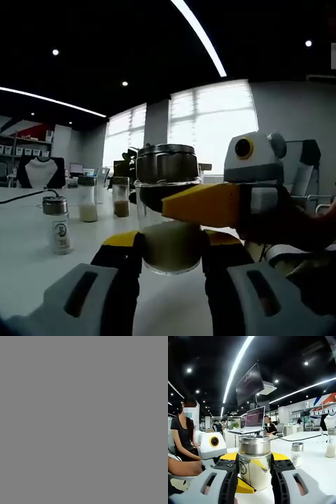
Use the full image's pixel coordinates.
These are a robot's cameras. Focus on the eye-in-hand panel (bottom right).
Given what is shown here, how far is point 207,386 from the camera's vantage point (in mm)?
3019

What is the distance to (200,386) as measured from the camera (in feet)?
9.122

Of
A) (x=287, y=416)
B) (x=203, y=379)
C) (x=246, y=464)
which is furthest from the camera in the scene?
(x=287, y=416)

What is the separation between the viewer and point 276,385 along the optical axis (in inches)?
137.71

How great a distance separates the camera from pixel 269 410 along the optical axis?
1952 millimetres

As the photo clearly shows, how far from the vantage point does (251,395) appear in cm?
78.2

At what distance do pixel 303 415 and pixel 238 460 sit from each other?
4.005 meters

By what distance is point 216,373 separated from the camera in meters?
2.284

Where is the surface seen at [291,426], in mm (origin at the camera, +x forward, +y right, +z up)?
(3069, 1816, -285)

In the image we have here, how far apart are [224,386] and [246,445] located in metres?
3.924

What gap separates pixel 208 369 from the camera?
1.936 m

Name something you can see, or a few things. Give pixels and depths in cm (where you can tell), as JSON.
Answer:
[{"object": "seated person", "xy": [183, 435]}, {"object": "bottle", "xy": [254, 467], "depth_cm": 8.2}, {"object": "open laptop", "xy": [254, 420], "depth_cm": 84.4}]

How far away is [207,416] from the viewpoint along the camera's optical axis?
5.669 metres

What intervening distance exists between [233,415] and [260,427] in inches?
220.21

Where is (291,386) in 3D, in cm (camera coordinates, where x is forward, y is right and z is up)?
(343.4, 217.9, 189.1)

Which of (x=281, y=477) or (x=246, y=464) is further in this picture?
(x=246, y=464)

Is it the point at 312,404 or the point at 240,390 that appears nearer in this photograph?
the point at 240,390

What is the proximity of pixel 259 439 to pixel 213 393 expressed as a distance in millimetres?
4573
